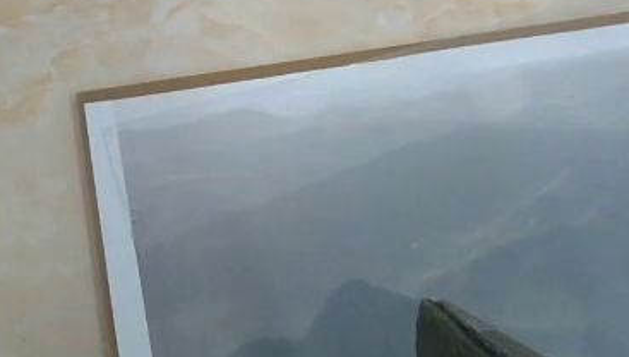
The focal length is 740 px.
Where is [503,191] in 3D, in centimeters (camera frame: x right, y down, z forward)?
(7.7, 0.6, 32.5)

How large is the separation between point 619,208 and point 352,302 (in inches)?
4.79

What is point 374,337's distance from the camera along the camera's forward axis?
0.291 m

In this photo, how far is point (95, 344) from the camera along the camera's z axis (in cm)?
27.5

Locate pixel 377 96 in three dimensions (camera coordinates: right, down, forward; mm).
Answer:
(26, -35, 336)

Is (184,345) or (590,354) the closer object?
(184,345)

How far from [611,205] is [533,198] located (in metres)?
0.032

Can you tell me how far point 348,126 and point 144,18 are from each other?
10.6cm

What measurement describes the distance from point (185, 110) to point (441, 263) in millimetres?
124

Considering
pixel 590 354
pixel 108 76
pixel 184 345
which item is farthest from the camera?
pixel 108 76

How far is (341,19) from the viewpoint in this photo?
0.352m

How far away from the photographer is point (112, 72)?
1.064 ft

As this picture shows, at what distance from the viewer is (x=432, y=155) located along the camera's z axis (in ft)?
1.074

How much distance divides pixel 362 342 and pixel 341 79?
0.384 feet

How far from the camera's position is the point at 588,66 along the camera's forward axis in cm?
35.7

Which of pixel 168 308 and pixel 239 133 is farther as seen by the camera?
pixel 239 133

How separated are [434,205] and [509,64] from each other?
0.263 ft

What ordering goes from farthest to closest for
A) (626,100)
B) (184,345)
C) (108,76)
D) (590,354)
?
1. (626,100)
2. (108,76)
3. (590,354)
4. (184,345)

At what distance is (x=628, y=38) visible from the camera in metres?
0.367

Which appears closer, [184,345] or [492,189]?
[184,345]

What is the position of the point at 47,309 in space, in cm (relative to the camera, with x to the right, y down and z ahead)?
(-10.5, 5.1, 27.8)

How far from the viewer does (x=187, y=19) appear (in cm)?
34.1

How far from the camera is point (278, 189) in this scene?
311 mm
